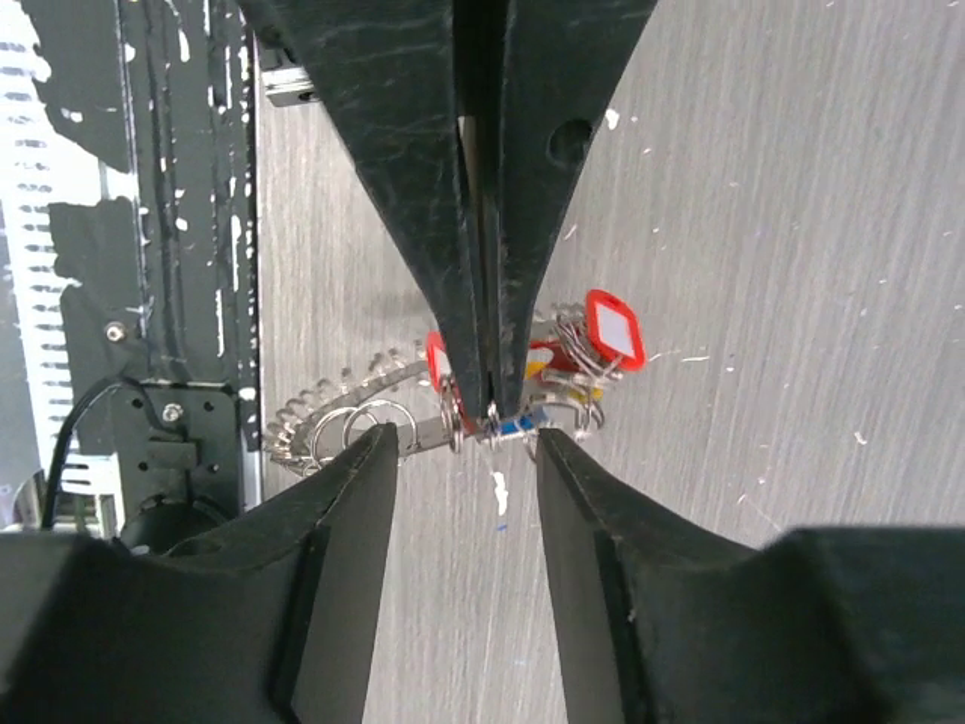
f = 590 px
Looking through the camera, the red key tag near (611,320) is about 18 cm away.
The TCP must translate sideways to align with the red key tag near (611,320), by 4 cm to the right.
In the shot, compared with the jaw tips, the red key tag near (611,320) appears higher.
